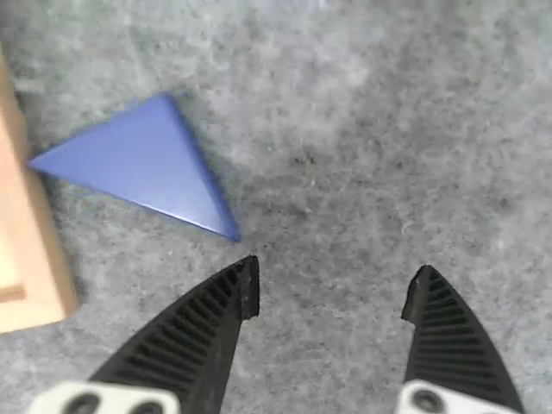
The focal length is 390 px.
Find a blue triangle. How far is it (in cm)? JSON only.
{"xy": [141, 164], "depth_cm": 11.9}
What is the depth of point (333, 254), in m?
0.13
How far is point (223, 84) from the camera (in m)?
0.12
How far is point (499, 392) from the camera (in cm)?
7.5
